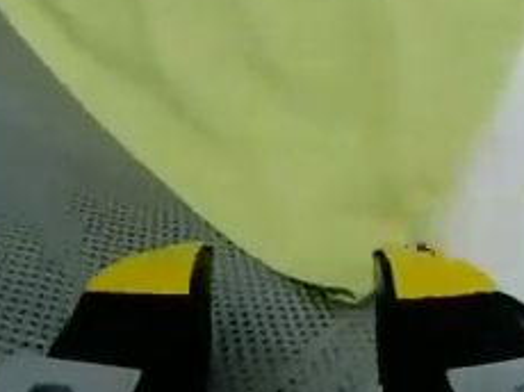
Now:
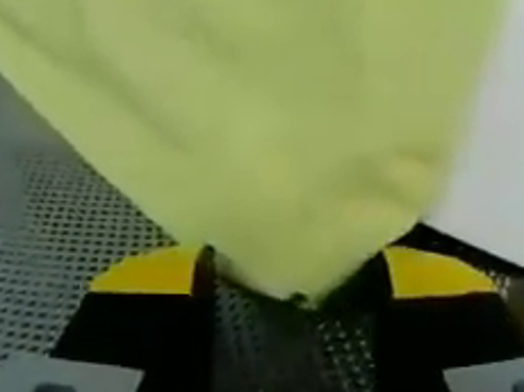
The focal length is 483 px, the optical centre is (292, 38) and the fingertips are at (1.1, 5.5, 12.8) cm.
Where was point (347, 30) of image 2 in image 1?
[382, 89]
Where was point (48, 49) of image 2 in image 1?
[96, 49]
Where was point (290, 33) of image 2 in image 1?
[334, 83]
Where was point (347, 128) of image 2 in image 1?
[374, 163]
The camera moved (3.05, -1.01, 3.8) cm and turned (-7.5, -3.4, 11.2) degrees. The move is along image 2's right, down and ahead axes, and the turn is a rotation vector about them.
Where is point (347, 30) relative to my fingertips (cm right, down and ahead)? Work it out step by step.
Same point in image 1: (382, 89)
Lens distortion: small
Corrected for the turn = (382, 89) rotated by (7.5, 3.4, -11.2) degrees = (414, 5)
Shift in x = 414 - 347 = 67 px
Pixels from centre = 414 - 292 = 122 px
Depth = (focal length * move right - pixels from centre * move ahead) / shift = (483 * 3.05 - 122 * 3.8) / 67 = (1473.15 - 463.6) / 67 = 1009.55 / 67 = 15.1 cm
Right of the camera = (x - centre x) * depth / focal length = (347 - 292) * 15.1 / 483 = 1.7 cm
Down from the camera = (y - centre y) * depth / focal length = (30 - 38) * 15.1 / 483 = -0.3 cm
Offset = (right, down, depth) - fingertips = (1.7, -0.3, 15.1) - (1.1, 5.5, 12.8) = (0.6, -5.8, 2.3) cm
Is that point where the fingertips would close? no
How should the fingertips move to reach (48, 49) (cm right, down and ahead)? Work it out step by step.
Same point in image 1: (96, 49)
Lens distortion: too large to triangulate
Estimated depth ~ 20.7 cm
Right of the camera ~ -11.5 cm
Down from the camera ~ 0.5 cm
Offset = (right, down, depth) - fingertips = (-11.5, 0.5, 20.7) - (1.1, 5.5, 12.8) = (-12.6, -5.0, 7.9) cm
Is that point where the fingertips would close? no
